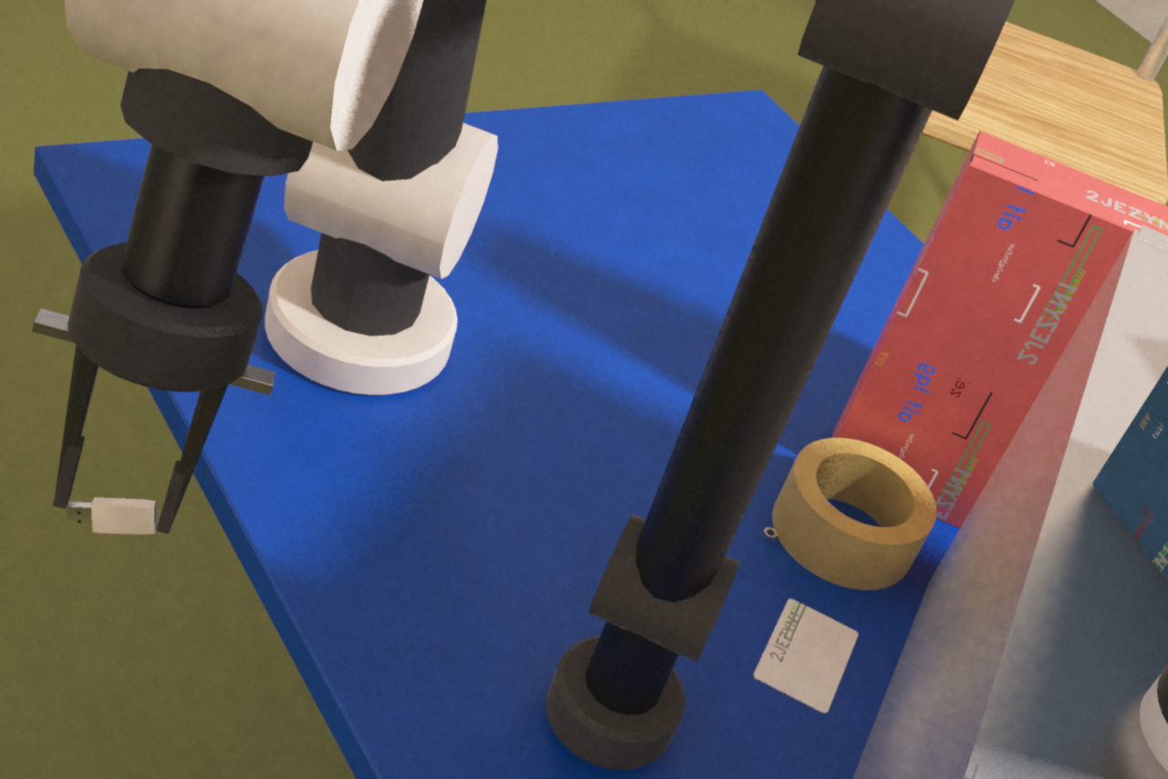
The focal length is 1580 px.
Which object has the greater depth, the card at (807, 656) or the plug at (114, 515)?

The card.

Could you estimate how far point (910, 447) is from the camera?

1200 millimetres.

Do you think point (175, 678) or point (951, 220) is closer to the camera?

Point (951, 220).

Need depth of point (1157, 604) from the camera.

704 millimetres.

